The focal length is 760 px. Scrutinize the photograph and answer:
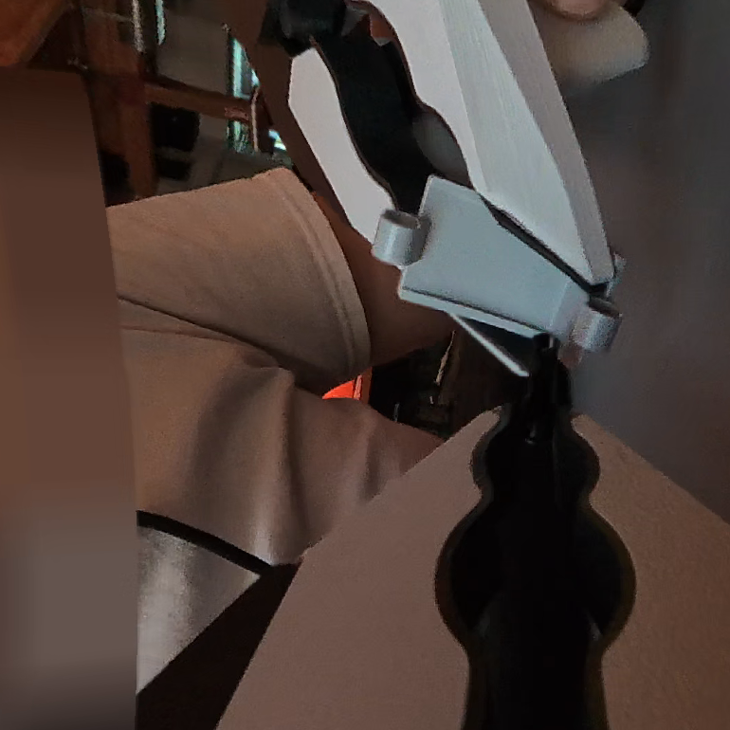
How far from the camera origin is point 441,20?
143 millimetres

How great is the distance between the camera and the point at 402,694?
75mm

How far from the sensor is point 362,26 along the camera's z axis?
21.5 cm

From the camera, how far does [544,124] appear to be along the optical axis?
136mm

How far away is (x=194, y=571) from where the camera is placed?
31.2 centimetres

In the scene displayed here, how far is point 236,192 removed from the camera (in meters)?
0.461

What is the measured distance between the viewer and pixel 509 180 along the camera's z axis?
0.453ft

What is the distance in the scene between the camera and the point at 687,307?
0.162 metres
